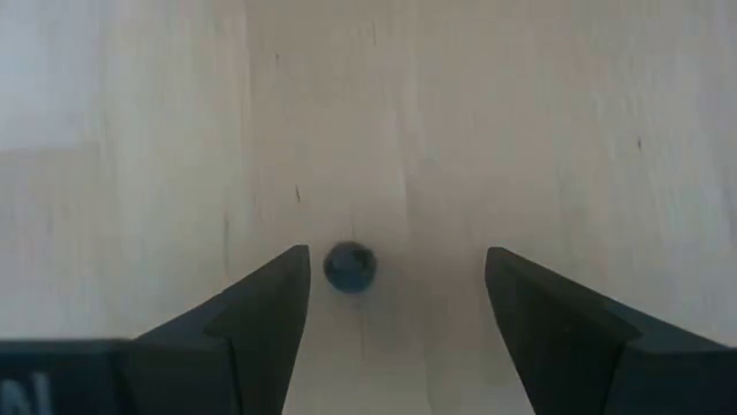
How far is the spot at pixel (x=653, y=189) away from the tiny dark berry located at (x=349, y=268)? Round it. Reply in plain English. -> Close to 10 centimeters.
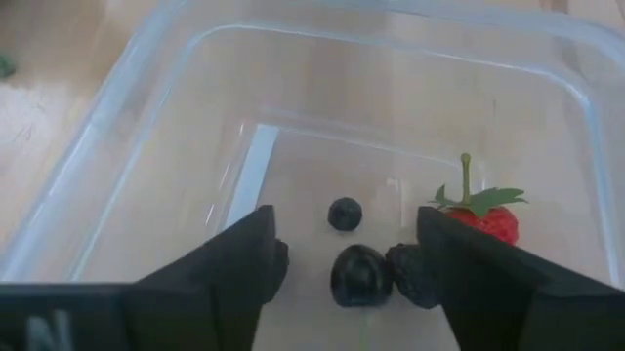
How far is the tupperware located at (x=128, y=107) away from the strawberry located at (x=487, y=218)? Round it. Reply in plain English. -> Close to 19 centimeters.
